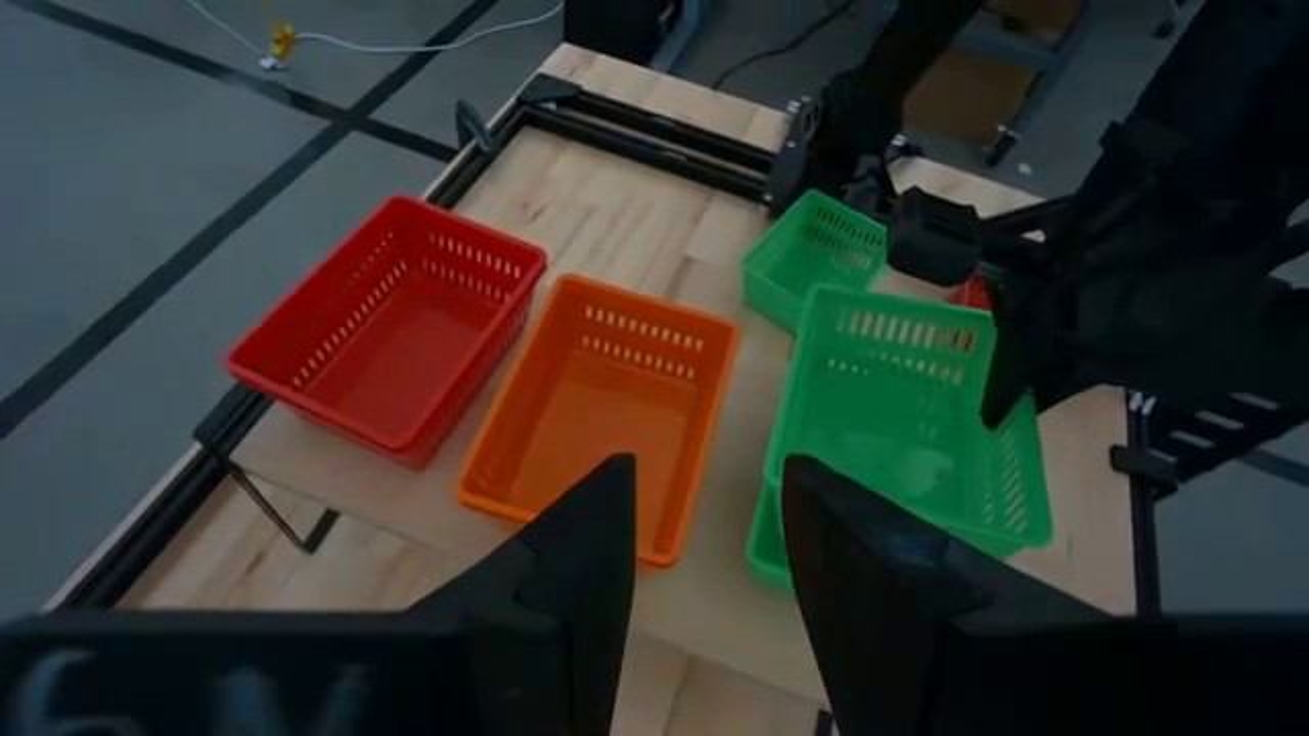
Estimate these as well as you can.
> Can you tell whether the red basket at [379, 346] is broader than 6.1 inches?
No.
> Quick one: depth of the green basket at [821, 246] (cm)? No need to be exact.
Depth: 73 centimetres.
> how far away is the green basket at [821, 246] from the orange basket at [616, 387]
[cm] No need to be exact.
They're about 41 centimetres apart.
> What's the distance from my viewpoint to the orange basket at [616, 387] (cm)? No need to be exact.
Roughly 42 centimetres from the viewpoint.
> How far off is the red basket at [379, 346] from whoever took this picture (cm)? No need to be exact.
Its depth is about 41 centimetres.
